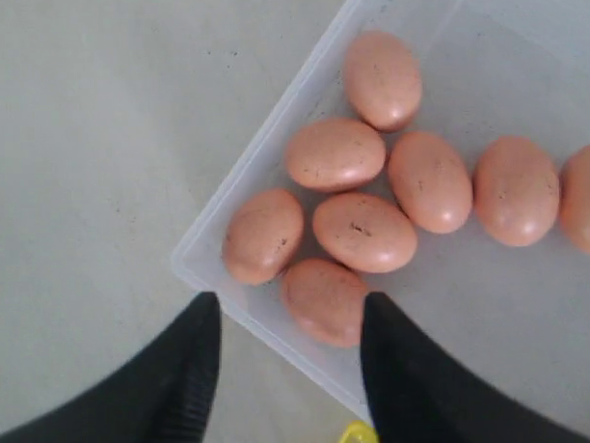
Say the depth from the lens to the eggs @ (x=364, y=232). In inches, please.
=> Approximately 9.8 inches
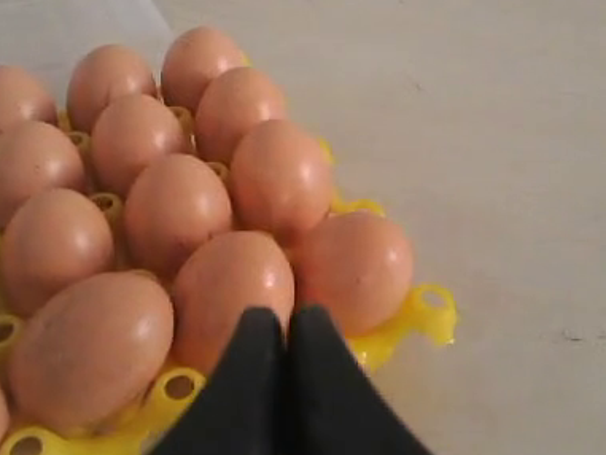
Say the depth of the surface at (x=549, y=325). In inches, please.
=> Approximately 12.6 inches
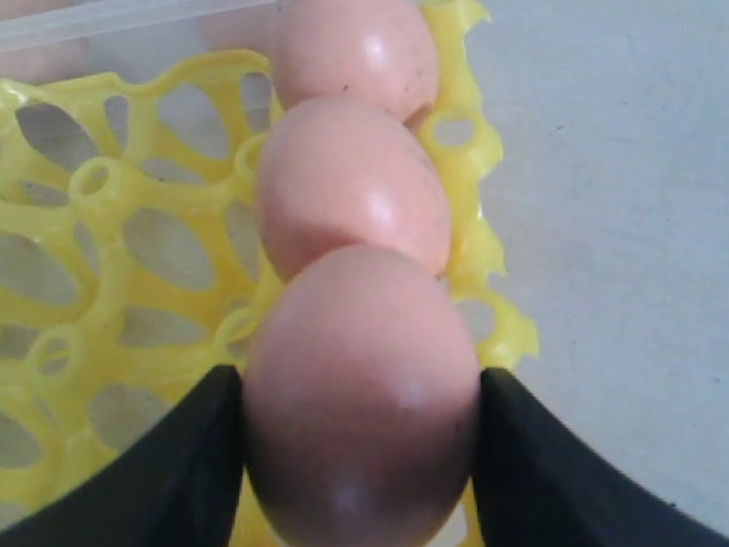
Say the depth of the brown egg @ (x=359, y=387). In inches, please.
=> Approximately 3.6 inches
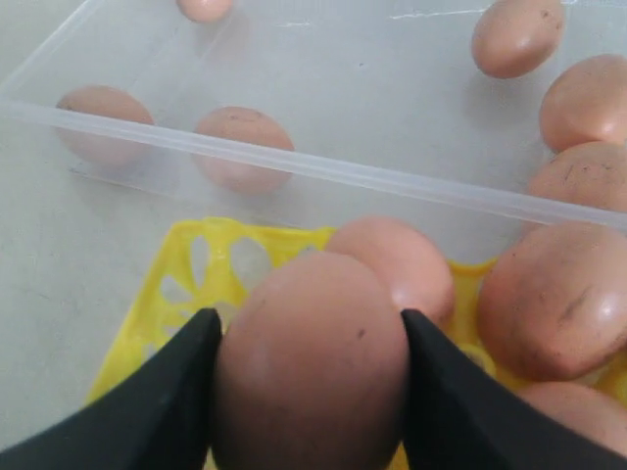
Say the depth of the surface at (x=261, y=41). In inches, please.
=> Approximately 13.8 inches
